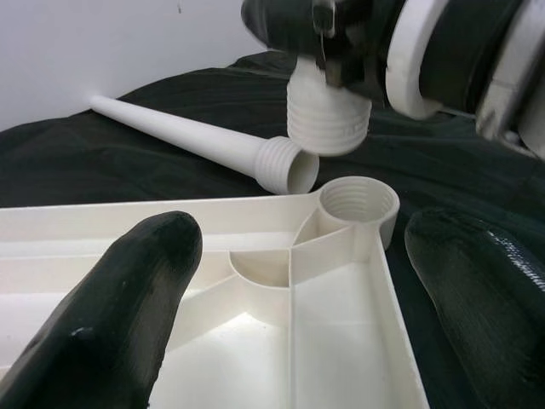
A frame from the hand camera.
Prompt: depth from camera for the point at <137, 256>
Measure in mm. Reply in plain English.
Response: In camera coordinates, the point at <137, 256> has a depth of 69 millimeters.

Prompt: Identify the one closer to the camera: the point at <207, 326> or the point at <177, 196>. Reply in plain English.
Response: Depth-wise, of the point at <207, 326> and the point at <177, 196>, the nearer is the point at <207, 326>.

Prompt: Camera-wise, the point at <226, 357> or the point at <94, 145>, which is closer? Reply in plain English.
Response: Weighing the point at <226, 357> against the point at <94, 145> for camera distance, the nearer is the point at <226, 357>.

Prompt: From this vantage point, how far off is the point at <494, 25>? Measure in mm. Reply in plain English.
Response: The range from the camera to the point at <494, 25> is 99 millimeters.

Prompt: the depth at the point at <288, 263>? Measure in mm. Reply in plain English.
Response: The z-distance from the camera to the point at <288, 263> is 225 millimeters.

Prompt: Straight-line distance, the point at <94, 145> to the point at <177, 196>? Measure in mm. Reply in plain English.
Response: The direct distance between the point at <94, 145> and the point at <177, 196> works out to 184 millimeters.

